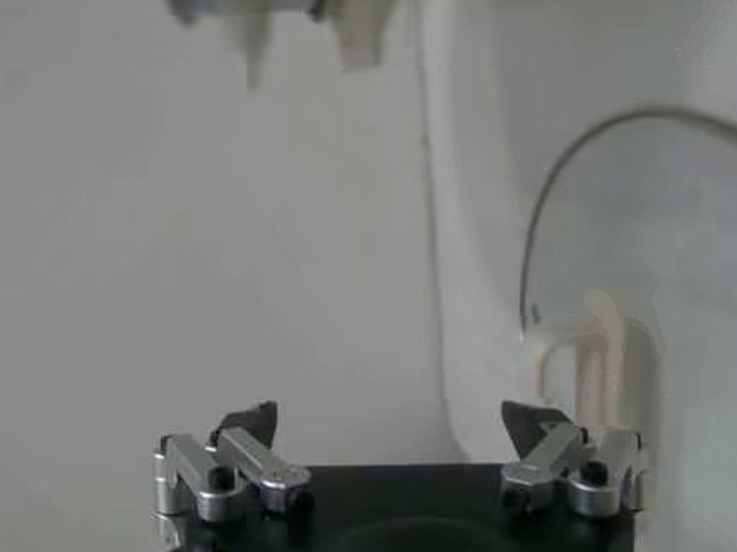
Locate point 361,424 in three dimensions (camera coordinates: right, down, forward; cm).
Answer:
(-0.9, 18.3, 69.1)

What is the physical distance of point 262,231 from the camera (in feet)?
2.060

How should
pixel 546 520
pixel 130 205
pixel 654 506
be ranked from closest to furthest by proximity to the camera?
pixel 546 520, pixel 654 506, pixel 130 205

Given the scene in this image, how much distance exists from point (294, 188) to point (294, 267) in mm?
89

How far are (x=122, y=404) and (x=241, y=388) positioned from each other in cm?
13.6

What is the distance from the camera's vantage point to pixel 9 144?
0.568 metres

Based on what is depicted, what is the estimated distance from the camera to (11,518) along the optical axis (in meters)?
0.642

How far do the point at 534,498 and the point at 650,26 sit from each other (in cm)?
22.6

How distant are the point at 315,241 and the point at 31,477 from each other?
1.400 feet

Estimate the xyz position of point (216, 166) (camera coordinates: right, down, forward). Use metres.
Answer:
(-0.165, -0.118, 0.607)

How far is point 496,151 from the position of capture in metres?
0.455

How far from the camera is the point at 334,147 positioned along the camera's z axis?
0.625 m

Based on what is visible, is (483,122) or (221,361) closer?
(483,122)

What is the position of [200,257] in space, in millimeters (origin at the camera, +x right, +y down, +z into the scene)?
(-187, -21, 622)

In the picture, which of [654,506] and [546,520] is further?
[654,506]

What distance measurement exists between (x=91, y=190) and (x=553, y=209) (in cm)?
47.1

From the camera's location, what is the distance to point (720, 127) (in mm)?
231

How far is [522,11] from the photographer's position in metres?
0.383

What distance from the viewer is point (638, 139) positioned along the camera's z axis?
0.281m

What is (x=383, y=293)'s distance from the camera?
665 mm

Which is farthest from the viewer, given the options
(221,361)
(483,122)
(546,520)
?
(221,361)

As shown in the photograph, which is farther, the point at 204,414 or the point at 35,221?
the point at 204,414

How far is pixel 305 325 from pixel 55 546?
399 mm
